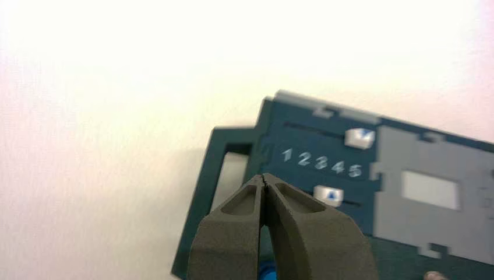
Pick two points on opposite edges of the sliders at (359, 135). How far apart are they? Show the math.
Actual size: about 1.8 cm
Endpoints: (357, 148), (361, 128)
Apparent size = sqrt((361 - 357)^2 + (148 - 128)^2) = 20 px
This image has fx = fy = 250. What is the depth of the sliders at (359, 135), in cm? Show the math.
Depth = focal length * actual size / apparent size = 250 * 1.8 / 20 = 22.5 cm
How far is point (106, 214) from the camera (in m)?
0.27
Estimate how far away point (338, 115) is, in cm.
23.2
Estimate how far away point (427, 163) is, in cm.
22.4
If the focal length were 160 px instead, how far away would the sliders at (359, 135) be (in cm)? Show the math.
Depth = focal length * actual size / apparent size = 160 * 1.8 / 20 = 14.4 cm
